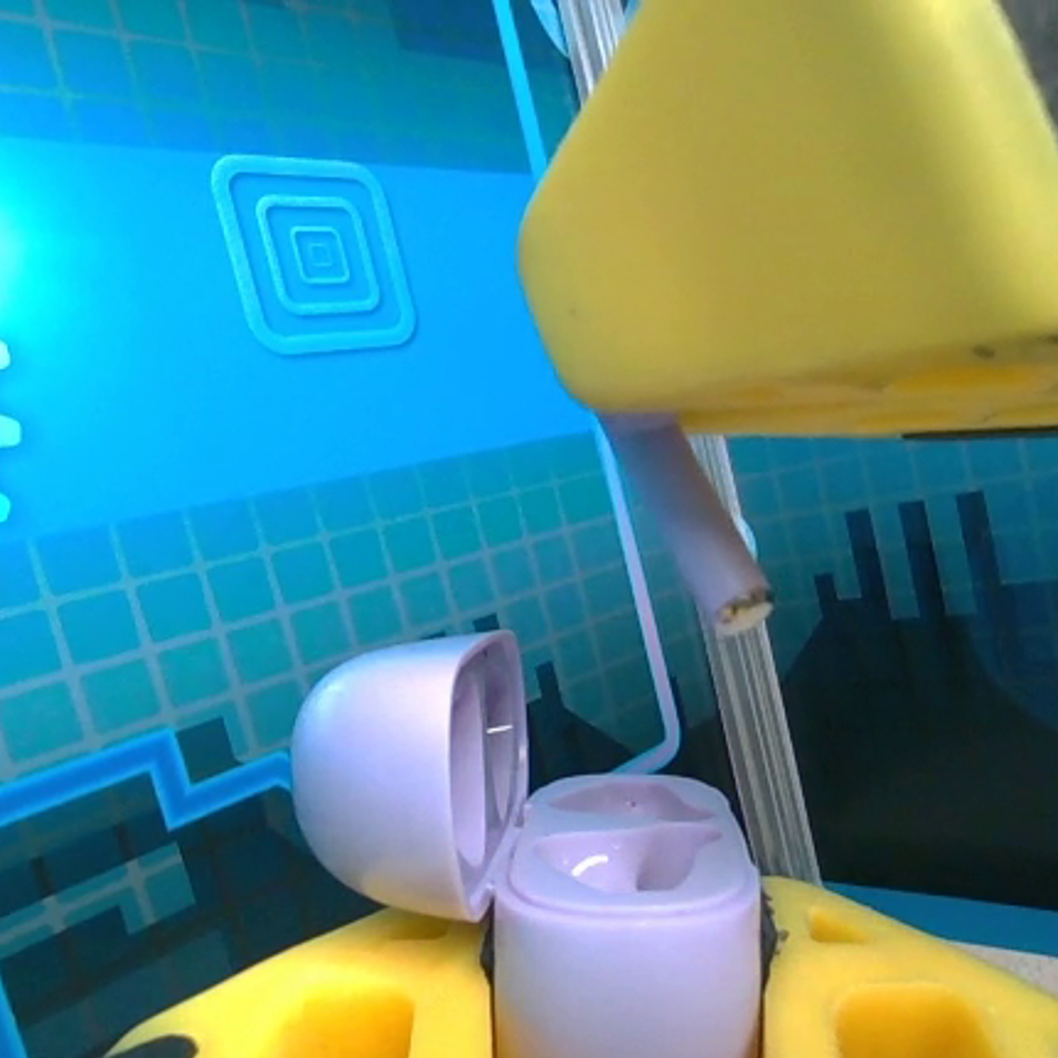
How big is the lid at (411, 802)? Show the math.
Actual size ≈ 2.1 cm
Opposite edges: (403, 646), (418, 911)
Apparent size = √((418 - 403)² + (911 - 646)²) = 265 px
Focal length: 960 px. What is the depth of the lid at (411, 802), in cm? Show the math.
Depth = focal length · actual size / apparent size = 960 · 2.1 / 265 = 7.6 cm
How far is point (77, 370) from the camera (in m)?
0.47
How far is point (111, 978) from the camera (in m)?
0.45
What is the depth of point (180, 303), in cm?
51.1
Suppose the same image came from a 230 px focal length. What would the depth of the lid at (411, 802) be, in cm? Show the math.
Depth = focal length · actual size / apparent size = 230 · 2.1 / 265 = 1.8 cm
